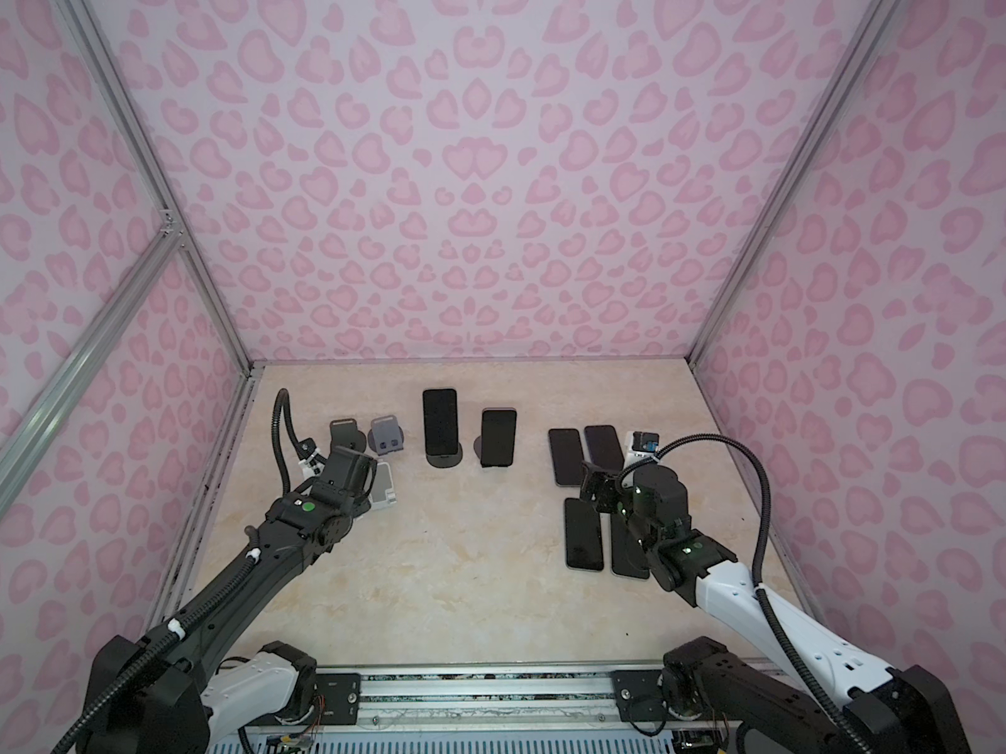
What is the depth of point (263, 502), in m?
0.976
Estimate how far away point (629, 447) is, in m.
0.749
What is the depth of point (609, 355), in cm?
127.0
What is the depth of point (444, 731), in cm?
72.2
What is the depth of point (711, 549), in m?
0.608
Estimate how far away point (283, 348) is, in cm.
122.7
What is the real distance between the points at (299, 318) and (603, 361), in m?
0.786
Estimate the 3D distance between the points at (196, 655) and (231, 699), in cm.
13.2
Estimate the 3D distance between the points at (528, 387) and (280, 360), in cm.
65.9
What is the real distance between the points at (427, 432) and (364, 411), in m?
0.220
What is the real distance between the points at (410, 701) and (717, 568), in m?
0.512
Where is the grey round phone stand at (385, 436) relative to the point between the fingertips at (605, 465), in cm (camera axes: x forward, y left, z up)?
17.5, 42.1, 4.0
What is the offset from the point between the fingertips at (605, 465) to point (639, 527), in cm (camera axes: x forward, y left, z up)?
-17.6, 1.1, -6.6
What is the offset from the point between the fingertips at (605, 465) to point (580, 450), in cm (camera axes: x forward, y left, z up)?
19.4, -1.0, 0.7
